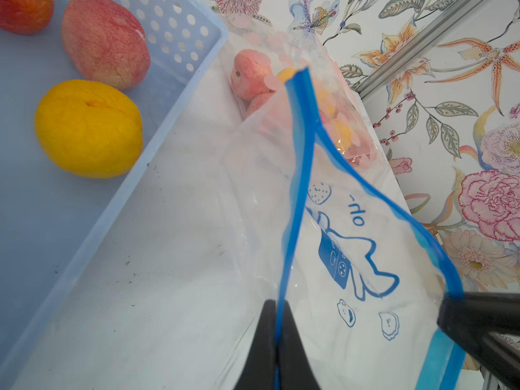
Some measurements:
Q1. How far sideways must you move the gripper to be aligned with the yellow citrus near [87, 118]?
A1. left: 12.3 cm

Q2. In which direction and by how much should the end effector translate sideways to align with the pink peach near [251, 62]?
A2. left: 3.2 cm

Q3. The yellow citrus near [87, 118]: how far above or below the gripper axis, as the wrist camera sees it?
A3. up: 6.3 cm

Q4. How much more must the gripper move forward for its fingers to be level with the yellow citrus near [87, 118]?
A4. 8.5 cm

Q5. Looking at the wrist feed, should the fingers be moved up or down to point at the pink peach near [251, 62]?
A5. up

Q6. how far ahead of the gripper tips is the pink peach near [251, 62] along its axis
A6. 26.4 cm

